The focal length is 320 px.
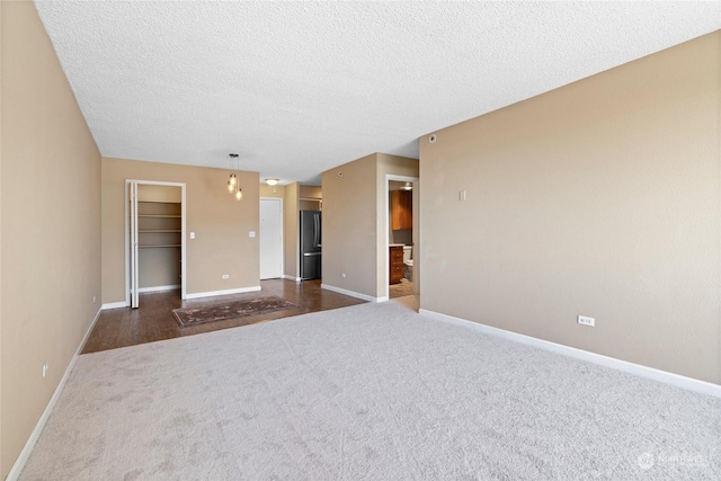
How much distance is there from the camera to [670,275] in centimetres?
256

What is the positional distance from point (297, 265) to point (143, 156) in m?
4.00

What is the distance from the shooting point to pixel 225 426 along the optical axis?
2.03 metres

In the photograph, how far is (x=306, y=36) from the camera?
2.27 metres

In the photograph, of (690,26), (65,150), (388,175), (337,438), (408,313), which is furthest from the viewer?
(388,175)

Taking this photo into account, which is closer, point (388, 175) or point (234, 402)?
point (234, 402)

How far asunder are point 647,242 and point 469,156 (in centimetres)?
205

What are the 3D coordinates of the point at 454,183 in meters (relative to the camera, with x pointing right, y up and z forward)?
(1.25, 0.76, 4.27)

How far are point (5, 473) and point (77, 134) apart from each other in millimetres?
3098

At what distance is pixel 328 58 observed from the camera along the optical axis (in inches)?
100

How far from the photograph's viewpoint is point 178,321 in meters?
4.48

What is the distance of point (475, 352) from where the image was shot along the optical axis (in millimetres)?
3270

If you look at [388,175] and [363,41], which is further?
[388,175]

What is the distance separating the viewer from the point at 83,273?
363cm

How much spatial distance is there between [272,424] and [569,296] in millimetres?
2897

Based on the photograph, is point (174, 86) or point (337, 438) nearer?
point (337, 438)

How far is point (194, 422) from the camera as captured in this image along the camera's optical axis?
207cm

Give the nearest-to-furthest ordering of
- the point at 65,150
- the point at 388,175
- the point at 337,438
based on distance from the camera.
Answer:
the point at 337,438 < the point at 65,150 < the point at 388,175

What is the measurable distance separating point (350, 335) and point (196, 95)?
3.05 metres

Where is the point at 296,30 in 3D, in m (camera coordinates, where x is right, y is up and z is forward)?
(-0.44, 1.44, 2.21)

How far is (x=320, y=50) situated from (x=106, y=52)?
5.32ft

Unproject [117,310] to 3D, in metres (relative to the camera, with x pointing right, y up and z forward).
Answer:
(-3.99, -1.15, 5.27)

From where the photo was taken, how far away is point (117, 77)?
111 inches
